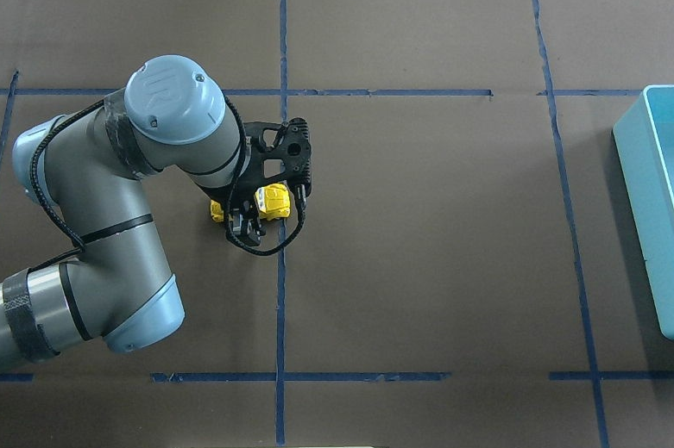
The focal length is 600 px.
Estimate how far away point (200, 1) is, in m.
0.952
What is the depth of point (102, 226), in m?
0.529
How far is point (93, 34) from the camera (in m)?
0.932
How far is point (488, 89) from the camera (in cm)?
90.1
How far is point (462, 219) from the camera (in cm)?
83.0
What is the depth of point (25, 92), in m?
0.894
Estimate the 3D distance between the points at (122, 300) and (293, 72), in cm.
48.2
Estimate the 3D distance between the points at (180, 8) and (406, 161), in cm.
42.4
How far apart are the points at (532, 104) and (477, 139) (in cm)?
10.4
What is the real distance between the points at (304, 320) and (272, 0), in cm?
49.6
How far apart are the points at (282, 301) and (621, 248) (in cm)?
46.5
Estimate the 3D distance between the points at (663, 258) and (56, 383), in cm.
78.2
